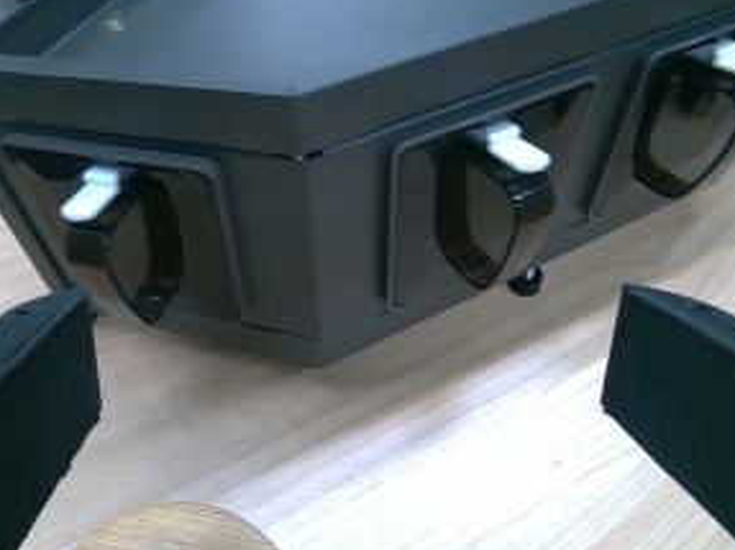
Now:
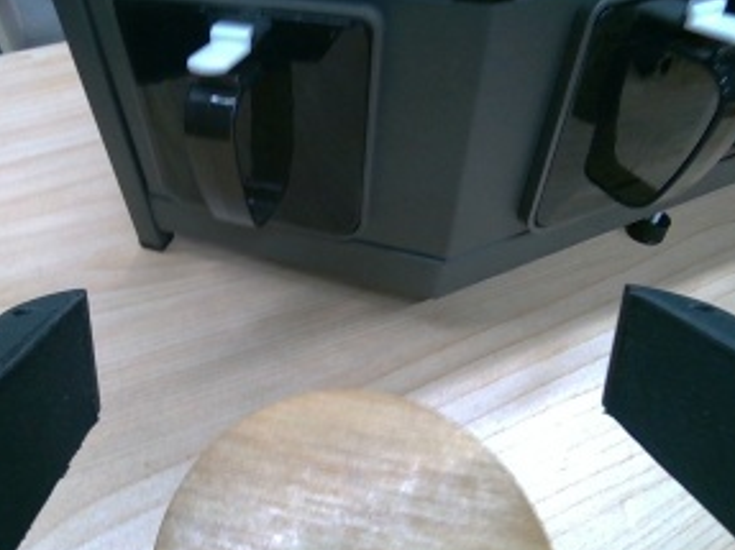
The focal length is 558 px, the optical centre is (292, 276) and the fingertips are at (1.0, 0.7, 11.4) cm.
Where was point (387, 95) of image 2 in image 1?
[239, 221]
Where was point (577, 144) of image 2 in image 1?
[426, 238]
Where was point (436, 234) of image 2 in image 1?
[307, 320]
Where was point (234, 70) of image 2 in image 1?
[100, 215]
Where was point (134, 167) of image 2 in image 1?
[52, 264]
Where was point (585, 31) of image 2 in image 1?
[392, 168]
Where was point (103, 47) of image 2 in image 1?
[5, 177]
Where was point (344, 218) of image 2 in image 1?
[227, 311]
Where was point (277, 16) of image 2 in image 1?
[136, 164]
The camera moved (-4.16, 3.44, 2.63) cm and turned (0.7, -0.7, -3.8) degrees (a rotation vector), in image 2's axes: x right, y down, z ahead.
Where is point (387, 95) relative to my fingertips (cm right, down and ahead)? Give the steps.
Same point in image 1: (239, 221)
Lens distortion: small
Without the rotation = (239, 221) rotated by (-0.7, 0.7, 3.8) degrees = (249, 225)
Parallax in x = 249 - 387 = -138 px
Pixels from centre = 249 - 292 = -43 px
Depth = (focal length × move right - pixels from centre × move ahead) / parallax = (558 × (-4.16) - (-43) × 2.63) / (-138) = (-2321.28 - (-113.09)) / (-138) = -2208.19 / (-138) = 16.0 cm
Right of the camera = (x - centre x) × depth / focal length = (387 - 292) × 16.0 / 558 = 2.7 cm
Down from the camera = (y - centre y) × depth / focal length = (95 - 276) × 16.0 / 558 = -5.2 cm
Offset = (right, down, depth) - fingertips = (2.7, -5.2, 16.0) - (1.0, 0.7, 11.4) = (1.7, -5.9, 4.6) cm
Between the fingers? no
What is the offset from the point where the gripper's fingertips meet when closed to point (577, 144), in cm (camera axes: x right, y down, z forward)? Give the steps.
Same point in image 1: (426, 238)
Lens distortion: small
Without the rotation = (426, 238) rotated by (-0.7, 0.7, 3.8) degrees = (435, 254)
Parallax in x = 435 - 577 = -142 px
Pixels from centre = 435 - 292 = 143 px
Depth = (focal length × move right - pixels from centre × move ahead) / parallax = (558 × (-4.16) - 143 × 2.63) / (-142) = (-2321.28 - 376.09) / (-142) = -2697.37 / (-142) = 19.0 cm
Right of the camera = (x - centre x) × depth / focal length = (577 - 292) × 19.0 / 558 = 9.7 cm
Down from the camera = (y - centre y) × depth / focal length = (144 - 276) × 19.0 / 558 = -4.5 cm
Offset = (right, down, depth) - fingertips = (9.7, -4.5, 19.0) - (1.0, 0.7, 11.4) = (8.7, -5.2, 7.6) cm
Between the fingers? no
